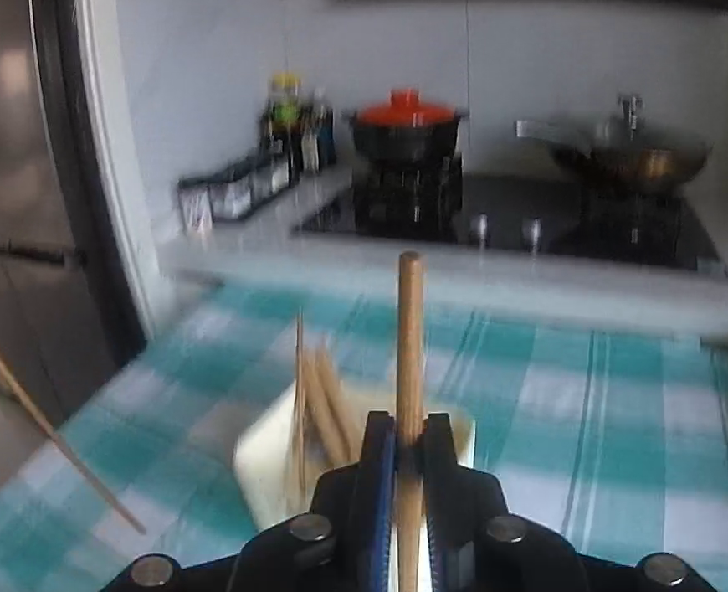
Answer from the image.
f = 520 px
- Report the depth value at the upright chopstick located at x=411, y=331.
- Roughly 13.0 centimetres.
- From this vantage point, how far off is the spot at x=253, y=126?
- About 116.7 centimetres.
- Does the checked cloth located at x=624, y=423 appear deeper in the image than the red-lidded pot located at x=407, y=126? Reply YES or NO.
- NO
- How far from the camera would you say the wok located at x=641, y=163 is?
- The depth is 71.2 centimetres.
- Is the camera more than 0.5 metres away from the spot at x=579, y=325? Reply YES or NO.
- YES
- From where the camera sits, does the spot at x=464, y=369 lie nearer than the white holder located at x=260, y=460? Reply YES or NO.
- NO
